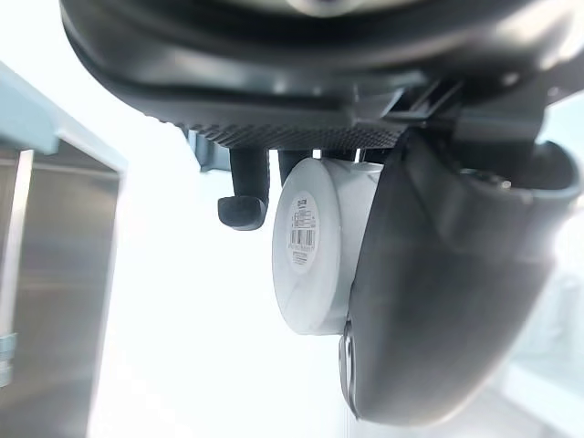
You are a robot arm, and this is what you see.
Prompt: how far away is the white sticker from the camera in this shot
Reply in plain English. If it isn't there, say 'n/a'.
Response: Approximately 90 millimetres.

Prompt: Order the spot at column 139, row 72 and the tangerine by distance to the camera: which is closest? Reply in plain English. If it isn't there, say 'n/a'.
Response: n/a

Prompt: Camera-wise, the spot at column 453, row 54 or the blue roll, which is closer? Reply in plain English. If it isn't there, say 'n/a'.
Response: n/a

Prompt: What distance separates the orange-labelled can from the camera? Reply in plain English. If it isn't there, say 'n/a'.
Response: n/a

